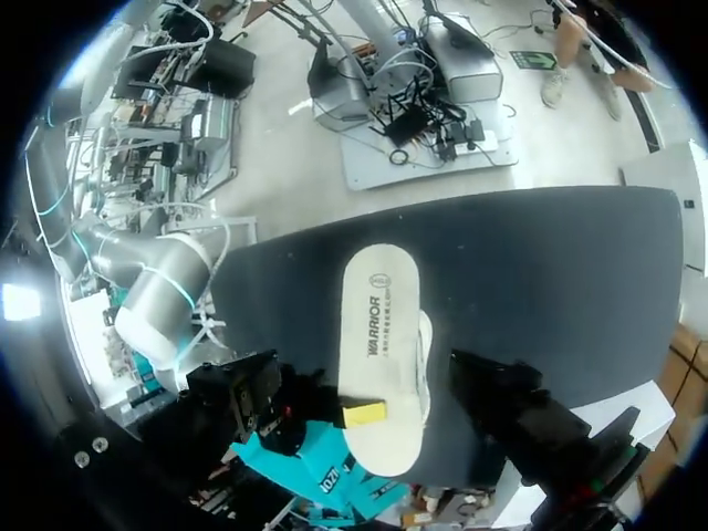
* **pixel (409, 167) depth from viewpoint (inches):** 38.4
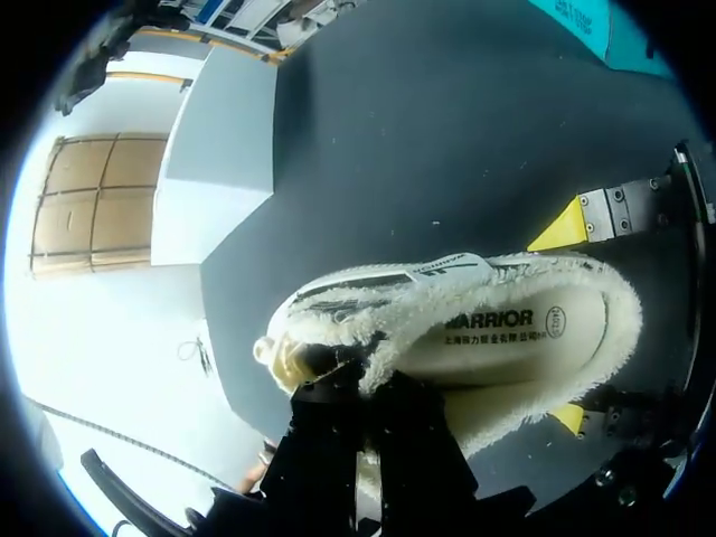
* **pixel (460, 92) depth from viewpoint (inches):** 6.4
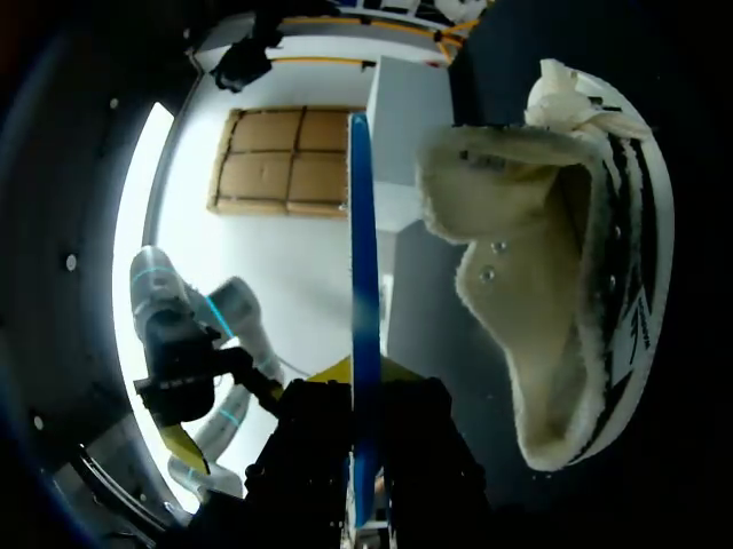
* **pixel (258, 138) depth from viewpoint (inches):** 53.8
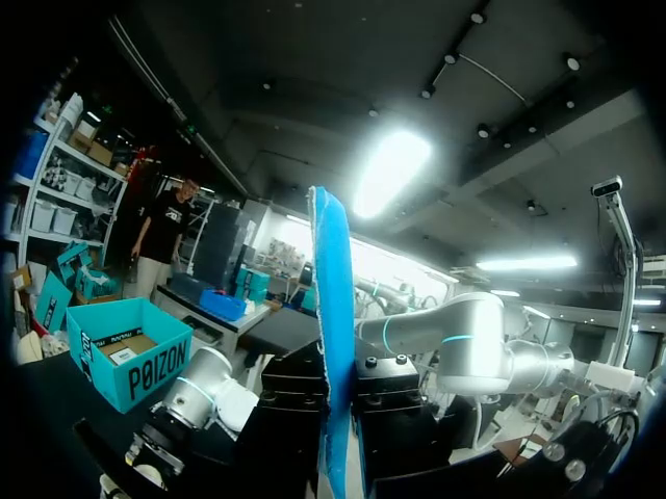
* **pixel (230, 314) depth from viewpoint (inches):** 44.5
